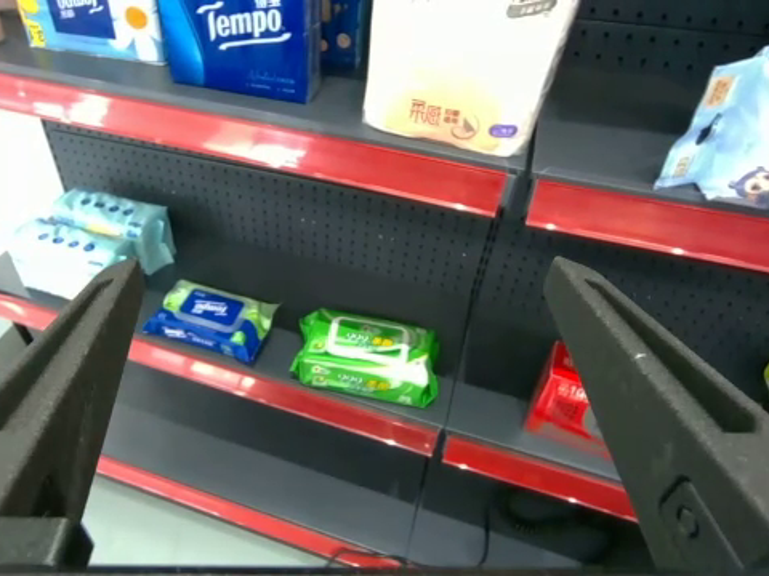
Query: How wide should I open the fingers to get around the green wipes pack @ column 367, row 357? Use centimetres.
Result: 11 cm
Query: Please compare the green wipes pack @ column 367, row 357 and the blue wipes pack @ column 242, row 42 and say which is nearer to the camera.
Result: The blue wipes pack
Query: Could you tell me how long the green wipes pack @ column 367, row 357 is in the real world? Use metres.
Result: 0.17 m
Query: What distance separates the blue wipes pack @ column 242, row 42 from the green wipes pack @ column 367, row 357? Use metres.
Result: 0.41 m
